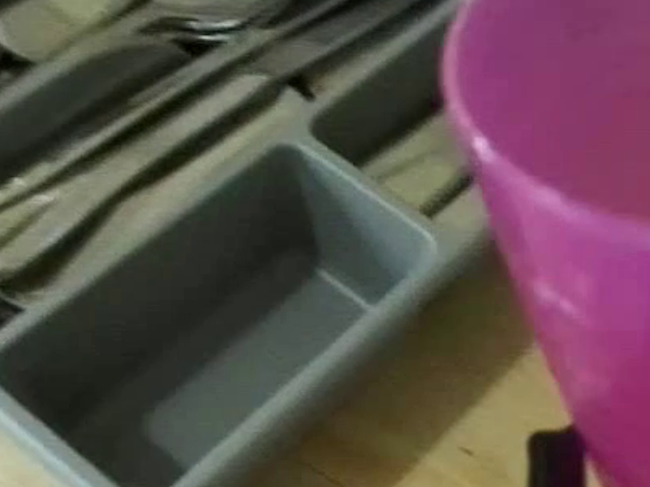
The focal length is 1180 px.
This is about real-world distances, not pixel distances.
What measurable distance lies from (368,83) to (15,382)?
5.53 inches

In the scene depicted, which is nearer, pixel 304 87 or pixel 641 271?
pixel 641 271

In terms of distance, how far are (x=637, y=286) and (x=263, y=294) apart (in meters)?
0.288

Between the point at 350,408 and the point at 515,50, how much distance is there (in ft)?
0.779

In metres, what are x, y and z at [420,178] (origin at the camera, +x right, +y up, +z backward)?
(0.032, 0.022, -0.397)

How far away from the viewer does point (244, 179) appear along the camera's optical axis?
0.365m

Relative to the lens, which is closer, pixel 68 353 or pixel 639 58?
pixel 639 58

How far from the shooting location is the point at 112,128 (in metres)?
0.388

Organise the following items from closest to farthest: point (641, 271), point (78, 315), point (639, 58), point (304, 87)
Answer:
point (641, 271) → point (639, 58) → point (78, 315) → point (304, 87)

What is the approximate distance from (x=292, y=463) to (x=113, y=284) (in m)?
0.071

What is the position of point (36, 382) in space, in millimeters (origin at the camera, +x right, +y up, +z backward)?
(-76, -39, -341)

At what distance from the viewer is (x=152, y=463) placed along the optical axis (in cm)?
35.2

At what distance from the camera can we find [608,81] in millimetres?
147

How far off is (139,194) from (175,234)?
21 mm

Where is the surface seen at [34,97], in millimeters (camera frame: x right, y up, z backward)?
(-84, 42, -386)

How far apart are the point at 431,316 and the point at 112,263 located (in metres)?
0.101

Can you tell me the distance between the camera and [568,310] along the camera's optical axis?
11.6 centimetres

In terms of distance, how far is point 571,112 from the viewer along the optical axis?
0.145m

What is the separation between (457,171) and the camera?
399 mm

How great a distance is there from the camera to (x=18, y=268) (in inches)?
13.40

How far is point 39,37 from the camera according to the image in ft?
1.405

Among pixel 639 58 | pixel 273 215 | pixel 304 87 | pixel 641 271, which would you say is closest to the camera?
pixel 641 271

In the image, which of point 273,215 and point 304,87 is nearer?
point 273,215
